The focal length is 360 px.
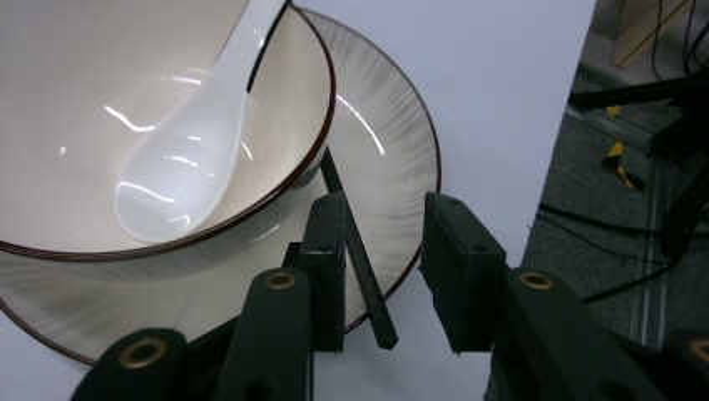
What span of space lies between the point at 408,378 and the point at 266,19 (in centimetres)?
14.4

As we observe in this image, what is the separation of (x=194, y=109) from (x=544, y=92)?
0.693 ft

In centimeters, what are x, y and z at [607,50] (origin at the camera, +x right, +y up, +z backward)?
(100.0, 58.8, -142.0)

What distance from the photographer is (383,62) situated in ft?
0.599

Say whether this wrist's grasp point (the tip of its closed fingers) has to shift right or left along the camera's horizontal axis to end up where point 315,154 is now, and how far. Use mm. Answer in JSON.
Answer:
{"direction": "left", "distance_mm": 20}

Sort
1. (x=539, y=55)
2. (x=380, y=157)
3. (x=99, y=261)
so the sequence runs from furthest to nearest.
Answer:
(x=539, y=55) > (x=380, y=157) > (x=99, y=261)

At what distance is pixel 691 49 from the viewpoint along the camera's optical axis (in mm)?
1464

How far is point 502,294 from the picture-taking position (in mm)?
71

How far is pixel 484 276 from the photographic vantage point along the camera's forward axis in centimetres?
7.4

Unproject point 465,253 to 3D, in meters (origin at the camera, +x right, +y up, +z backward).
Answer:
(0.023, -0.011, -0.075)

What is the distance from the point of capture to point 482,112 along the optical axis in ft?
0.718

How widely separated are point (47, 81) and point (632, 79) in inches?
68.52

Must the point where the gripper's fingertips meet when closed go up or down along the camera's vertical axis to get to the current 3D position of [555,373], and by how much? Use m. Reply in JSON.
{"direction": "down", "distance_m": 0.017}

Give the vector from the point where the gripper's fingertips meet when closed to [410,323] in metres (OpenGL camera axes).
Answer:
(0.015, -0.046, -0.043)

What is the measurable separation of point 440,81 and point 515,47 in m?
0.071

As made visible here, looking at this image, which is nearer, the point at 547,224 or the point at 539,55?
the point at 539,55

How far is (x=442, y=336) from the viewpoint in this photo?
154 mm

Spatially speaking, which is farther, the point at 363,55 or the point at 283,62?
the point at 363,55

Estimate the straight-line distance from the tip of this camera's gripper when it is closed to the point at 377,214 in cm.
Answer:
5.4

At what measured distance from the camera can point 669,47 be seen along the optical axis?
148.2 centimetres

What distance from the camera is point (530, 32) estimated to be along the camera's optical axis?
0.261 m

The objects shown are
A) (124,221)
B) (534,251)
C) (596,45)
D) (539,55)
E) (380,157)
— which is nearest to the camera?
(124,221)

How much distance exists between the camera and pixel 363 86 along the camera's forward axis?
18.7cm

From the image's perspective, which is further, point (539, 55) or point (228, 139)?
point (539, 55)

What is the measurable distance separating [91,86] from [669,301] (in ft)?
4.078

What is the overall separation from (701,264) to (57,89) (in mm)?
1384

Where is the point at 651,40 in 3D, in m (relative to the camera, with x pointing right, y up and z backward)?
(1.076, 0.576, -1.307)
